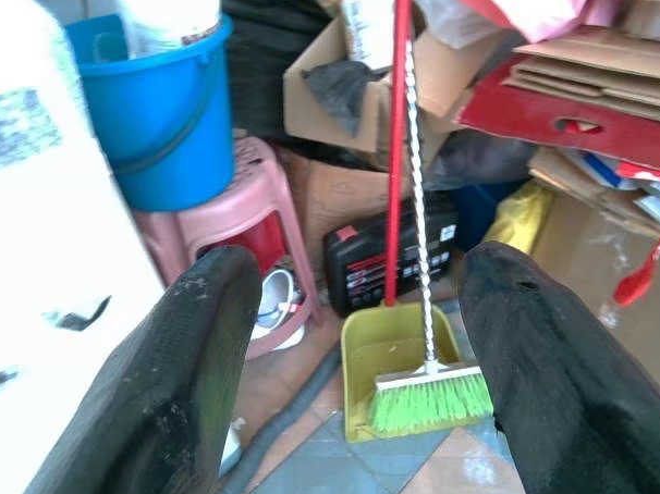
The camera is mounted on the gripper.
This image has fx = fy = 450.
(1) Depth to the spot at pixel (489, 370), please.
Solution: Around 3.5 inches.
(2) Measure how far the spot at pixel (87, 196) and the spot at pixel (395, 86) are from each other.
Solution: Roughly 18.5 inches in a straight line.
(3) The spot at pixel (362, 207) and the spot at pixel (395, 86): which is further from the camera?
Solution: The spot at pixel (362, 207), by depth.
